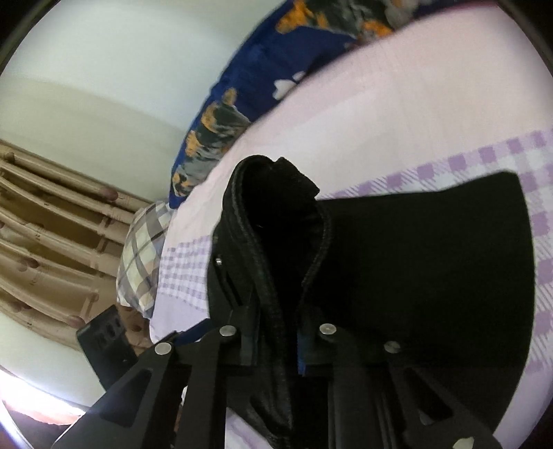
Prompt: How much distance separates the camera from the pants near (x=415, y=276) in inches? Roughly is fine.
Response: Approximately 4 inches.

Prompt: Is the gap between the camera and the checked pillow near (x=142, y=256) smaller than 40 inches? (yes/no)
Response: Yes

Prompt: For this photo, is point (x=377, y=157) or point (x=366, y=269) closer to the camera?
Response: It looks like point (x=366, y=269) is nearer.

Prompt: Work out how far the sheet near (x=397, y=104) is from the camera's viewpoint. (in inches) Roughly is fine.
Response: It's about 6 inches away.

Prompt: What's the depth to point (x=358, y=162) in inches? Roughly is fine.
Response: 7 inches, roughly.

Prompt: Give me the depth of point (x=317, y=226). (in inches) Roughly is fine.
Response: Approximately 5 inches.

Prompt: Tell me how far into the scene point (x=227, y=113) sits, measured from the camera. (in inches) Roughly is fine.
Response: That's 14 inches.

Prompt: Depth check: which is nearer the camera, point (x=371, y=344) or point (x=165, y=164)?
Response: Point (x=371, y=344) is closer.

